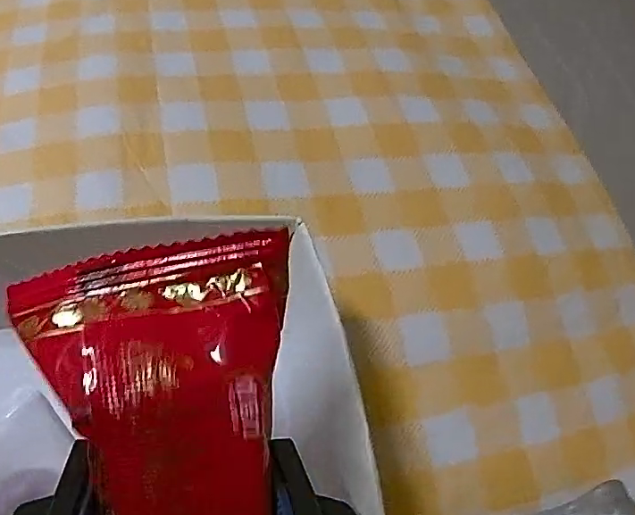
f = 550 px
From the camera, how far is the spot at (193,276)? (Unit: cm) Answer: 9.5
how far the spot at (20,192) from the spot at (531,192)
(Unit: cm) Answer: 23.2
For this image, determine the depth of the spot at (218,300). (Unit: cm) Answer: 9.5
Which is nearer in depth, the spot at (634,487) or the spot at (127,497)? Answer: spot at (127,497)
